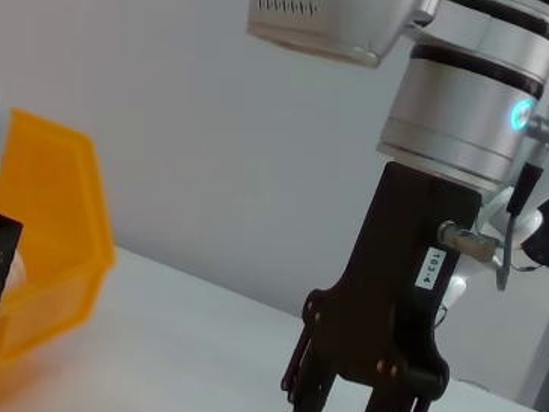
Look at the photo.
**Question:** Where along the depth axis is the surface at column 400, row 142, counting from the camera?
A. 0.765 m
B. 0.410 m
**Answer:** B. 0.410 m

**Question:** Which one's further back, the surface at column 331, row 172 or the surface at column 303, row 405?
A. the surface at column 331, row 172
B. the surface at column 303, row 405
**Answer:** A. the surface at column 331, row 172

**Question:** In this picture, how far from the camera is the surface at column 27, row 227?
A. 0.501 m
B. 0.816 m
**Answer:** A. 0.501 m

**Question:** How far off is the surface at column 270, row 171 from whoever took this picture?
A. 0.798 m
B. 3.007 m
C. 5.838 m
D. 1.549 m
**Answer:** A. 0.798 m

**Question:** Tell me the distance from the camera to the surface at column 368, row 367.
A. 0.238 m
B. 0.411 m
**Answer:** B. 0.411 m

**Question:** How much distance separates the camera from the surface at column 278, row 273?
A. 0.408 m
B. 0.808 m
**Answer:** B. 0.808 m

